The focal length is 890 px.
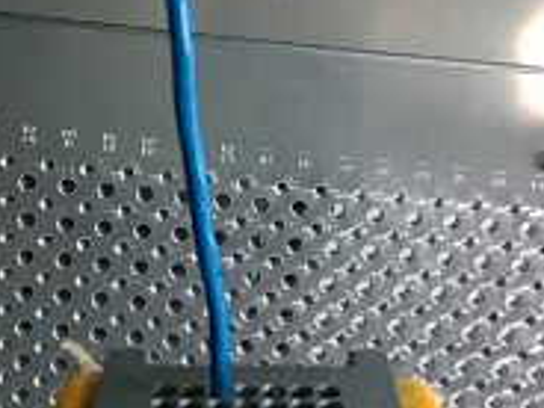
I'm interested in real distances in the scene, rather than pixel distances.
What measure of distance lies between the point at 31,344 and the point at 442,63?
258 millimetres

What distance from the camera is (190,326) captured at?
0.477 meters

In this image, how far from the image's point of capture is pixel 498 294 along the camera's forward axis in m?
0.477

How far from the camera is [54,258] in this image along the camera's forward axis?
18.11 inches

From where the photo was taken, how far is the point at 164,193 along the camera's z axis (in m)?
0.455

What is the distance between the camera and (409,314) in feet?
1.566

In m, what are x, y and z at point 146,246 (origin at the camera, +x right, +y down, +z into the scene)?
(-0.066, 0.022, 0.461)

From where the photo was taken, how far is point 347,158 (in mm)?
455

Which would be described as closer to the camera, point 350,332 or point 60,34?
point 60,34

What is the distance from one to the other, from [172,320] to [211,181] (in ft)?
0.258

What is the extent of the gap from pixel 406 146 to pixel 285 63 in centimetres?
7.4

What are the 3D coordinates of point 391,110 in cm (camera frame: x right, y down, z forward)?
(5.9, -4.6, 45.1)

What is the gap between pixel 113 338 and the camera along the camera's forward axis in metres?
0.473

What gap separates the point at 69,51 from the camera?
436 mm

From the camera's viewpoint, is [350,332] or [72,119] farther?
[350,332]

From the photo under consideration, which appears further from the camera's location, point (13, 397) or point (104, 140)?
point (13, 397)

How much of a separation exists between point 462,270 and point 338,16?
0.483 feet

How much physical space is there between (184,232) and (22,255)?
0.284 feet

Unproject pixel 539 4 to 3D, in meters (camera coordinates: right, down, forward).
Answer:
(0.128, -0.095, 0.442)

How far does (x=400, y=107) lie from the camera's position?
1.479ft
